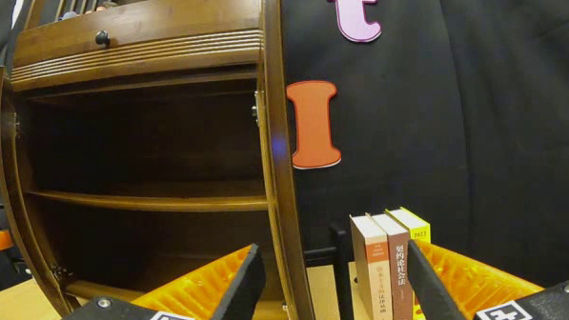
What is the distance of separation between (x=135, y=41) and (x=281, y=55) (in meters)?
0.395

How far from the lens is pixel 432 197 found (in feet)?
3.306

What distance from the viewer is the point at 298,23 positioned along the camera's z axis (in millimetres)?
975

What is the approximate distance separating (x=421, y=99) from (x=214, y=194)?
31.70 inches

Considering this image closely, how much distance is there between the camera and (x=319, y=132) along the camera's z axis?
99.5 cm

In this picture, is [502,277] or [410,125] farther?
[410,125]

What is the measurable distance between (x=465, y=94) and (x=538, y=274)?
2.651 feet

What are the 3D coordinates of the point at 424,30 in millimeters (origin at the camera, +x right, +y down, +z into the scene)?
(534, -549, 974)

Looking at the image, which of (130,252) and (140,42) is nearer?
(140,42)

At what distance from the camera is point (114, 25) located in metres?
0.430

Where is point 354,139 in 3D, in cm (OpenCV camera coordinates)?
(23.4, -7.5, 100.4)

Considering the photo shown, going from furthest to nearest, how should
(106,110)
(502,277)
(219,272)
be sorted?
(106,110), (219,272), (502,277)

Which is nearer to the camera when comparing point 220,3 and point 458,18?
point 220,3

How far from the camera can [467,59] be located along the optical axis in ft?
3.095

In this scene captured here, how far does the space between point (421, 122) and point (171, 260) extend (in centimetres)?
101.8

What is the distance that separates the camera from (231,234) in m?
0.952

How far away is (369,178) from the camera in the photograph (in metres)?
1.013

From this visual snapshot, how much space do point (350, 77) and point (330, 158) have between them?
32.3 cm

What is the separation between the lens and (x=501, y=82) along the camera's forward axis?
802 millimetres

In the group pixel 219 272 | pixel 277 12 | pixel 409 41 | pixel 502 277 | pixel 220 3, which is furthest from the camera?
pixel 409 41

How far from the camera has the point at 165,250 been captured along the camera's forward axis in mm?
954

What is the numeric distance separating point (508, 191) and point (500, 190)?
36mm

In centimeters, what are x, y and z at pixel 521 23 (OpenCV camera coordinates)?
(74.1, -45.4, 64.5)
